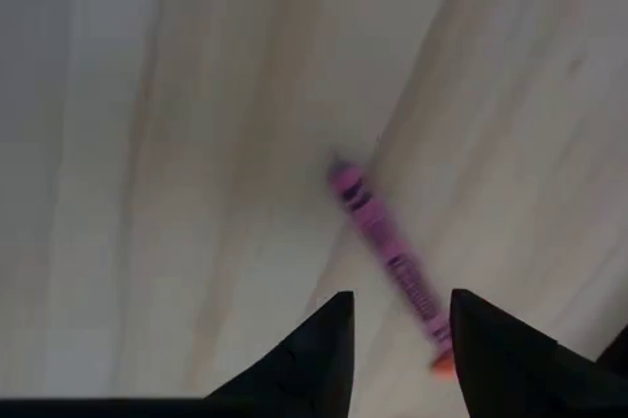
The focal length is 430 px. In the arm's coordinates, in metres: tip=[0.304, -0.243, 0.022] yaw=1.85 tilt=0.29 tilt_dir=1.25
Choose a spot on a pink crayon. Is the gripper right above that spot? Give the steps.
Pink crayon: at (365, 206)
Where the gripper would land: (376, 250)
Gap right in the image ≈ -0.004 m
Gap up in the image ≈ 0.016 m
Image right, in the arm's axes = (cos(yaw), sin(yaw)) = (cos(1.85), sin(1.85)) = (-0.276, 0.961)
Image up, in the arm's axes = (-sin(yaw), cos(yaw)) = (-0.961, -0.276)
Move = gap right × image right + gap up × image up = -0.004 × (-0.276, 0.961) + 0.016 × (-0.961, -0.276) = (-0.014, -0.008) m
New position = tip + move = (0.304, -0.243) + (-0.014, -0.008) = (0.290, -0.251) m
Distance to move = √((-0.014)² + (-0.008)²) = 0.016 m
Lined up (within 0.02 m)? 0.016 < 0.02, so yes
